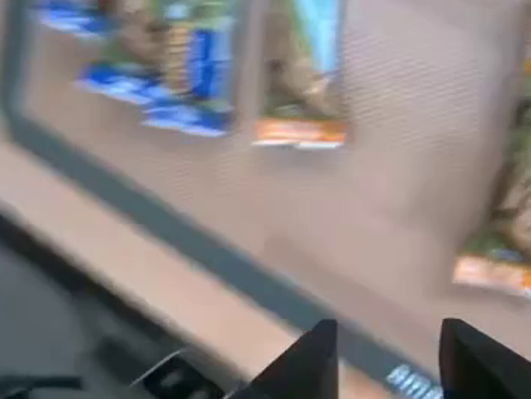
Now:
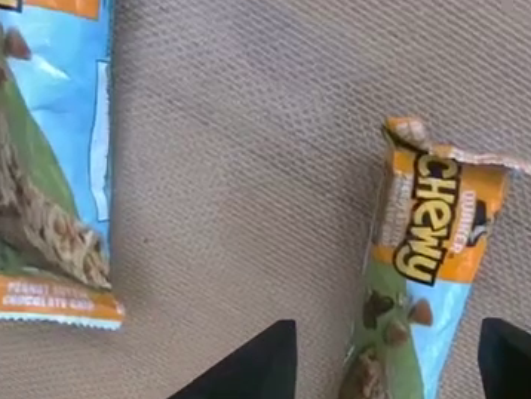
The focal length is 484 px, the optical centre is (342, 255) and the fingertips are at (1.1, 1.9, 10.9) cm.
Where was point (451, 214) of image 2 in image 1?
out of view
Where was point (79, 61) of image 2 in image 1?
out of view
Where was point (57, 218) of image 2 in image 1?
[306, 66]
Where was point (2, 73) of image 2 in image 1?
out of view
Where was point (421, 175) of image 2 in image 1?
out of view
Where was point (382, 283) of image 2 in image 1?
[528, 87]
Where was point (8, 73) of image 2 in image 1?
out of view
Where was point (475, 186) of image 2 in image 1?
out of view
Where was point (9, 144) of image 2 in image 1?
[279, 18]
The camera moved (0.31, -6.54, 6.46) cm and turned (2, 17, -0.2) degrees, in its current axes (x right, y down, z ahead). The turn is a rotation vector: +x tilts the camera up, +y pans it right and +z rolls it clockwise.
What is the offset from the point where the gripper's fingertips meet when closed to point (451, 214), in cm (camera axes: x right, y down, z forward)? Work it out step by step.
Same point in image 1: out of view, so can't triangulate
Estimated depth ≈ 12.7 cm
Right of the camera = (x − centre x) × depth / focal length = (451 − 342) × 12.7 / 484 = 2.9 cm
Down from the camera = (y − centre y) × depth / focal length = (214 − 255) × 12.7 / 484 = -1.1 cm
Offset = (right, down, depth) − fingertips = (2.9, -1.1, 12.7) − (1.1, 1.9, 10.9) = (1.8, -3.0, 1.8) cm
Between the fingers? no
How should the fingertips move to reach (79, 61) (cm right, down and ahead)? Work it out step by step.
Same point in image 1: out of view, so can't triangulate
Estimated depth ≈ 12.5 cm
Right of the camera = (x − centre x) × depth / focal length = (79 − 342) × 12.5 / 484 = -6.8 cm
Down from the camera = (y − centre y) × depth / focal length = (61 − 255) × 12.5 / 484 = -5.0 cm
Offset = (right, down, depth) − fingertips = (-6.8, -5.0, 12.5) − (1.1, 1.9, 10.9) = (-7.9, -6.9, 1.6) cm
Between the fingers? no
